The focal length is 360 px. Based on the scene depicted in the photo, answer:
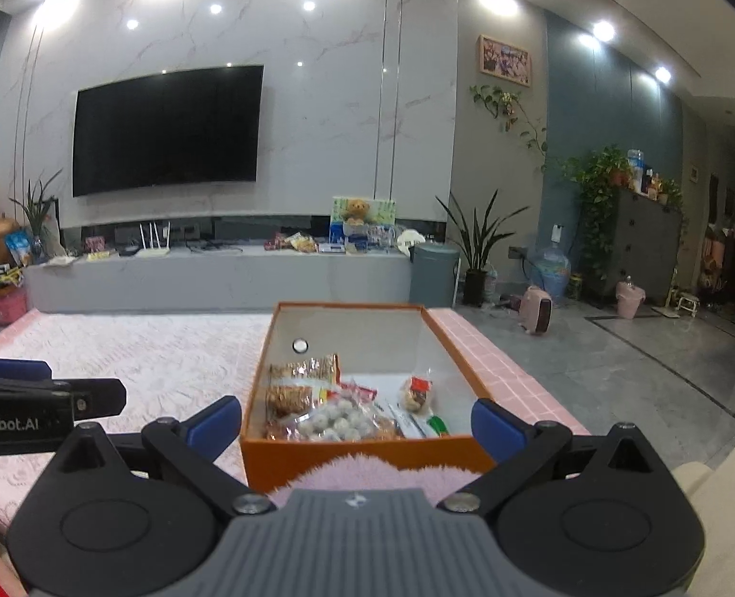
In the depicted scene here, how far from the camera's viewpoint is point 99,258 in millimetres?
1650

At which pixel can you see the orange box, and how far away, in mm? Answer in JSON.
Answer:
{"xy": [363, 447], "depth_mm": 241}

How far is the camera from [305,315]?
50.3cm

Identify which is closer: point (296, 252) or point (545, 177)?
point (296, 252)

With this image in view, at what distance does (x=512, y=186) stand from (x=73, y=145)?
2831 mm

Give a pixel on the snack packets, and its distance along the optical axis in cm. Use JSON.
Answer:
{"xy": [344, 404], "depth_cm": 34.8}

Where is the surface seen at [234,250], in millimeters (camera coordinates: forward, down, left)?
(1875, -267, 728)

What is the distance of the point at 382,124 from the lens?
6.357 feet

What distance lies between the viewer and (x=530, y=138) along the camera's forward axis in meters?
2.113

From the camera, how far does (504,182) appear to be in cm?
218.9

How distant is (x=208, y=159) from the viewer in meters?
1.725

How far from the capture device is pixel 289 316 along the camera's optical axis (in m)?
0.500

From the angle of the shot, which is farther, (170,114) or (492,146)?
(492,146)

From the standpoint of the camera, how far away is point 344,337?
52.3 cm

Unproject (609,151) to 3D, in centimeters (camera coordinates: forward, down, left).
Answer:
(207.5, -112.0, -181.1)

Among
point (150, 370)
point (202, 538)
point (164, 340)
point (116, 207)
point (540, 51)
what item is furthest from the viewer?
point (540, 51)

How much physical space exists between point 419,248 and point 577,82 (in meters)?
1.975

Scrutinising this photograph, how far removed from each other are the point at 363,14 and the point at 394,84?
508 millimetres

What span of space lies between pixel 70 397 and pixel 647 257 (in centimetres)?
322.8
